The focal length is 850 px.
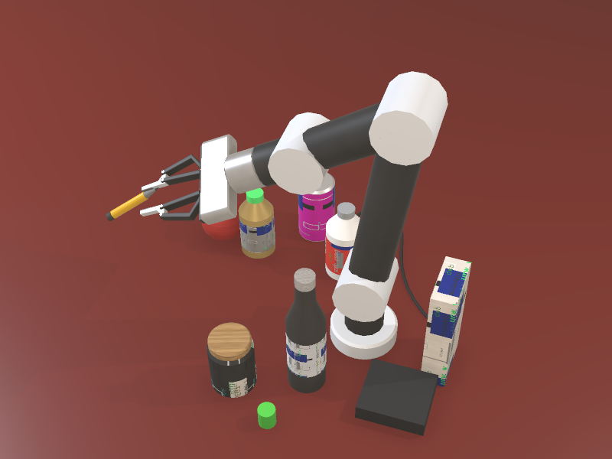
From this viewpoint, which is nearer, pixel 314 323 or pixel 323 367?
pixel 314 323

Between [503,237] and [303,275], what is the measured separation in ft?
1.750

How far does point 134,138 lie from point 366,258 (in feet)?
2.498

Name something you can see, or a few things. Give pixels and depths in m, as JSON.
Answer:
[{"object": "can", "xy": [317, 210], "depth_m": 1.506}, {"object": "bottle", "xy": [257, 225], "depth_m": 1.478}]

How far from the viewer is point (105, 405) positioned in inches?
51.37

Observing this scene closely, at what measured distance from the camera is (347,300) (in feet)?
4.224

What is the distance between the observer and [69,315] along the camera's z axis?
1440mm

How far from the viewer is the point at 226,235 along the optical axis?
5.023 ft

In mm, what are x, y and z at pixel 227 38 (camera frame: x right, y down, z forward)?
(-193, -470, 2096)

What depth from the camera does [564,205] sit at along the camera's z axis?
5.342ft

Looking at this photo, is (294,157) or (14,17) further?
(14,17)

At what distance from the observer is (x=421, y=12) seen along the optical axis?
217.8 cm

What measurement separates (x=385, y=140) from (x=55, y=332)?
2.244ft

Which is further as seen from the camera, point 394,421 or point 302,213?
point 302,213

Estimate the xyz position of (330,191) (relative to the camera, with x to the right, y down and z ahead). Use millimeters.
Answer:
(42, -66, 1489)

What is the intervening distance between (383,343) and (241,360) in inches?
9.31

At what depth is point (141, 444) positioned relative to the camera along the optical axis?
4.112 feet

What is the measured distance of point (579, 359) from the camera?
4.452 feet
